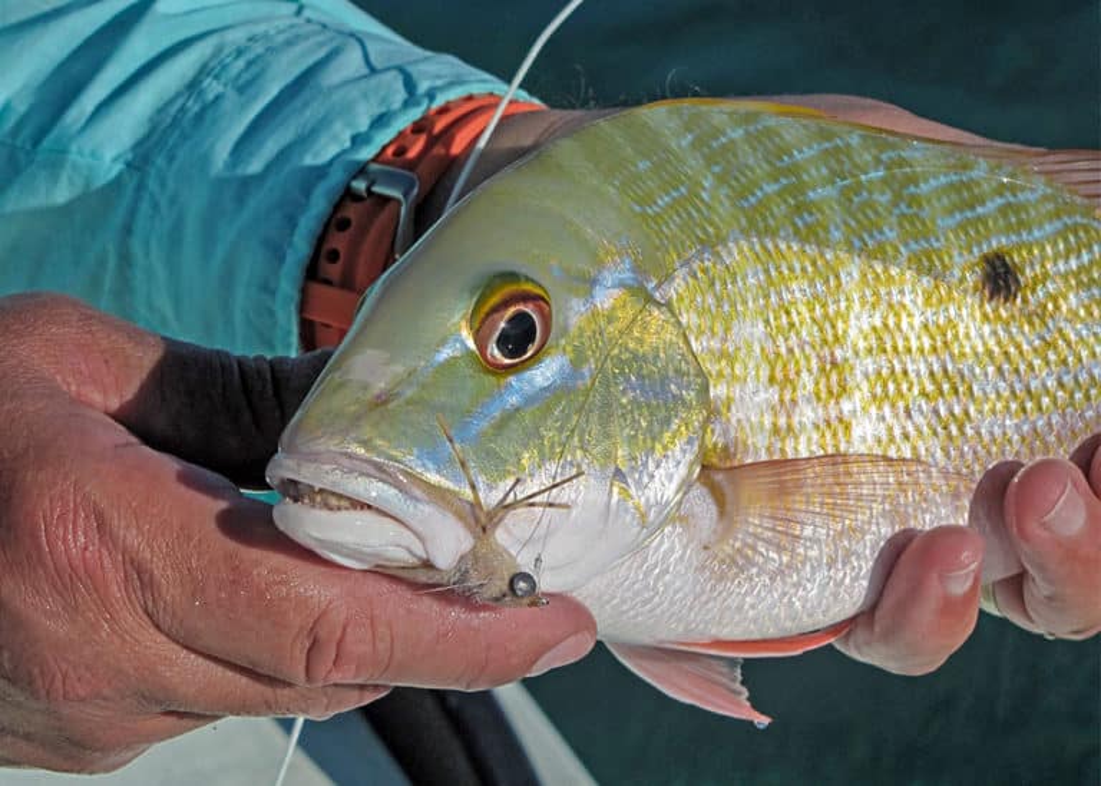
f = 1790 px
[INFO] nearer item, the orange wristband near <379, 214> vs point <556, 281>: Point <556, 281>
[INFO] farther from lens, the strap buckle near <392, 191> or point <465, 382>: The strap buckle near <392, 191>
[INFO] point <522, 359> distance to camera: 29 cm
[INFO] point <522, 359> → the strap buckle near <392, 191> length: 12 cm
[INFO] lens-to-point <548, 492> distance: 28 cm
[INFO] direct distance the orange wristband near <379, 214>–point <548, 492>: 14 cm
